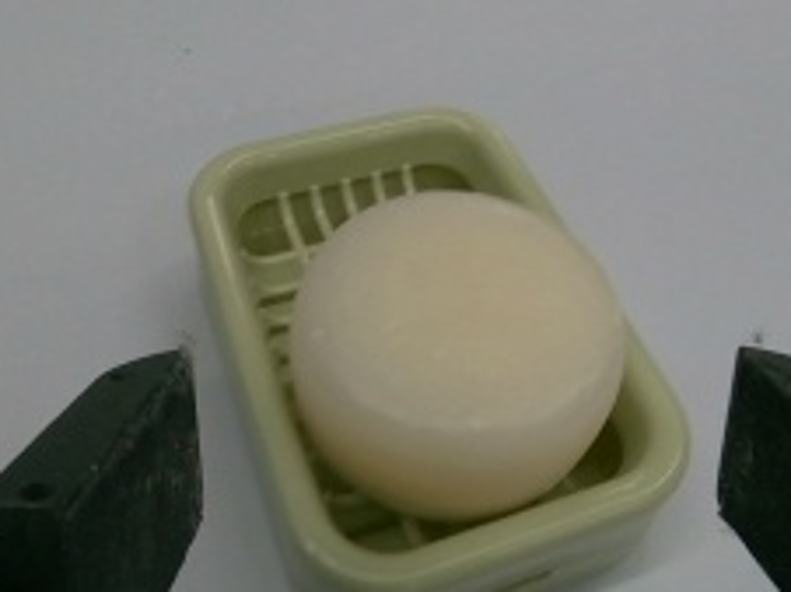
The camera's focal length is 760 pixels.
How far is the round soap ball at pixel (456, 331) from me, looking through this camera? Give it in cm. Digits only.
14.3
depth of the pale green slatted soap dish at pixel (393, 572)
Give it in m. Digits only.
0.135
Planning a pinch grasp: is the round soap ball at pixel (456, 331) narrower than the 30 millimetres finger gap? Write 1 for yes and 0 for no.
0
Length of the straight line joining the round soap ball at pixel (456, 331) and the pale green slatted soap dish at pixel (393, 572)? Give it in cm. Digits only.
4.6
